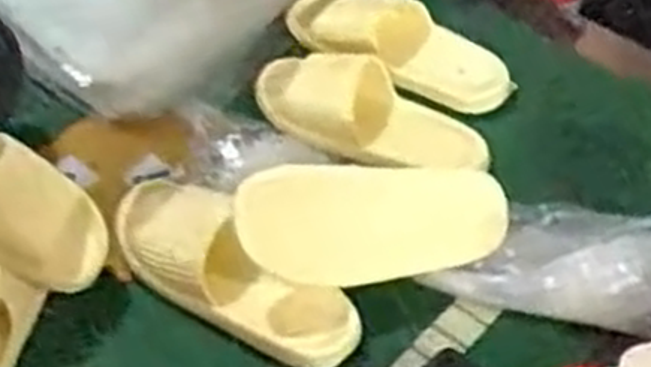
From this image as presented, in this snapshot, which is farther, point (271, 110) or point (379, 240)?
point (271, 110)

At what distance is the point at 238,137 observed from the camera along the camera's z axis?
1.108 meters

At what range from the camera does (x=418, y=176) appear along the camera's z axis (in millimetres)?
1008

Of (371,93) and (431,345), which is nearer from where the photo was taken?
(431,345)

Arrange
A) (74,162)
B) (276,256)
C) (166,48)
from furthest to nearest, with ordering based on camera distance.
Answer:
(166,48) > (74,162) > (276,256)

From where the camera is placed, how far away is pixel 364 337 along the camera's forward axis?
0.988 m

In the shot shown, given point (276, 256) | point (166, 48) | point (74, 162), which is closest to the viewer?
point (276, 256)

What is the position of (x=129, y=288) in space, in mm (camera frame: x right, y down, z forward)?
(-173, 92, 1015)

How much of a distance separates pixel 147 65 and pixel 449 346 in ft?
1.613

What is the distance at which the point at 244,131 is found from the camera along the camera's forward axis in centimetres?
111.2

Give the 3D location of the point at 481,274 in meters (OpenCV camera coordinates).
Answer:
(0.135, 0.079, 1.016)

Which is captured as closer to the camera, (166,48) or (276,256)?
(276,256)

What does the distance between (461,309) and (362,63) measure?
0.266 metres

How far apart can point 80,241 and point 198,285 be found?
114 mm

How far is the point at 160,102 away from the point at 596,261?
1.439 feet

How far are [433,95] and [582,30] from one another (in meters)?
0.192

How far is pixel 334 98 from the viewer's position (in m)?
1.127

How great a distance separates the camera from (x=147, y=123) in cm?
111.9

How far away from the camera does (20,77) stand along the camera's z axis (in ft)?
3.707

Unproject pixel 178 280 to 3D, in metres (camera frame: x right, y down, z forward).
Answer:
(-0.129, 0.085, 1.011)

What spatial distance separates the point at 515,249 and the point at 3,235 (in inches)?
17.22

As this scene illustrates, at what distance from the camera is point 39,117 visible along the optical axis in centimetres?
113.6

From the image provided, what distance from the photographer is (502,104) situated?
46.90 inches
